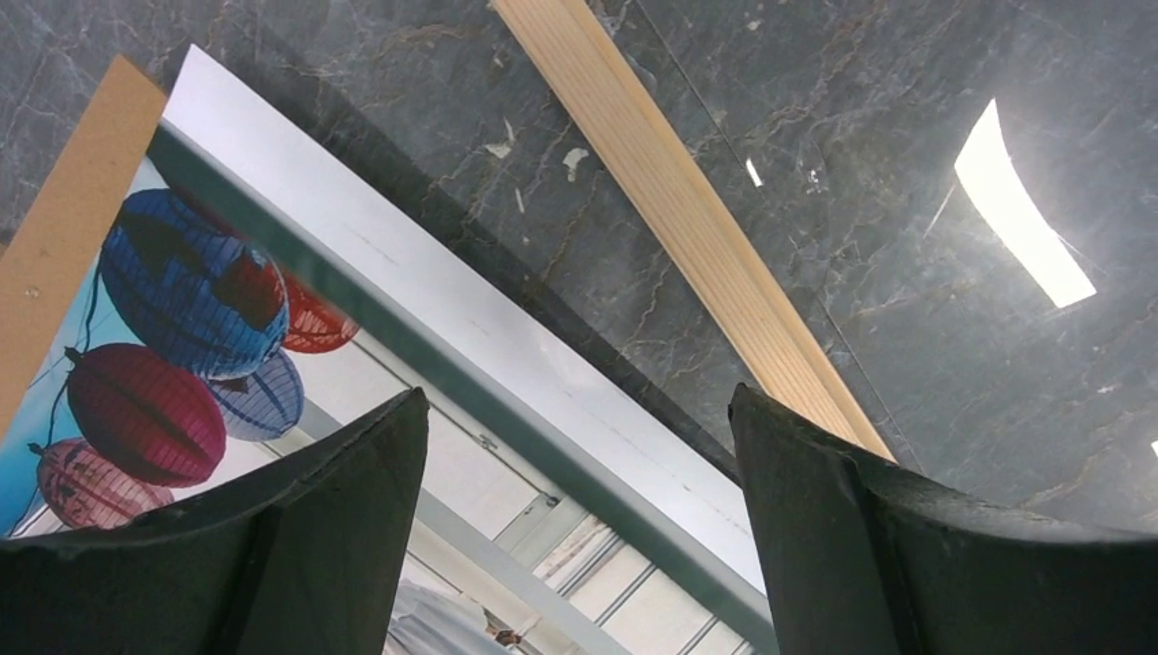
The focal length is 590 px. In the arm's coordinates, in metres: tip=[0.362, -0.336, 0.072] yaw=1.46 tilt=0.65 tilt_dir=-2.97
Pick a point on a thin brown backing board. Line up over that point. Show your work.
Thin brown backing board: at (556, 27)
Going straight down, the gripper lands at: (616, 340)
Gap right in the image ~ -0.019 m
Gap up in the image ~ 0.099 m
Image right, in the arm's axes = (cos(yaw), sin(yaw)) = (cos(1.46), sin(1.46)) = (0.111, 0.994)
Image up, in the arm's axes = (-sin(yaw), cos(yaw)) = (-0.994, 0.111)
Move = gap right * image right + gap up * image up = -0.019 * (0.111, 0.994) + 0.099 * (-0.994, 0.111) = (-0.101, -0.008) m
New position = tip + move = (0.362, -0.336) + (-0.101, -0.008) = (0.261, -0.344) m
Distance to move = sqrt((-0.101)**2 + (-0.008)**2) = 0.101 m
Lined up before moving (within 0.02 m)? 0.101 >= 0.02, so no
